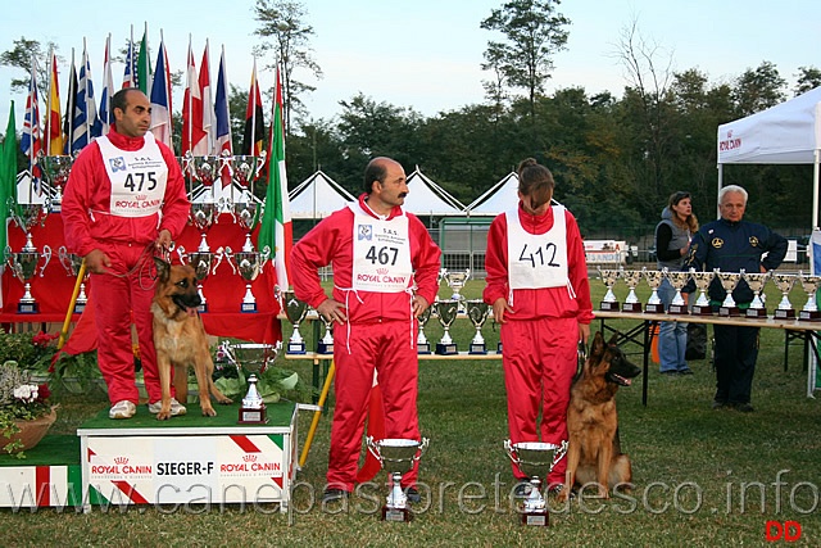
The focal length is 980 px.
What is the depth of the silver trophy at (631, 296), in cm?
803.1
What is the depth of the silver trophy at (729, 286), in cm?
740.2
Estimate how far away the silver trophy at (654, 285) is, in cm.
798.0
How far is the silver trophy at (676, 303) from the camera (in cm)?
774.2
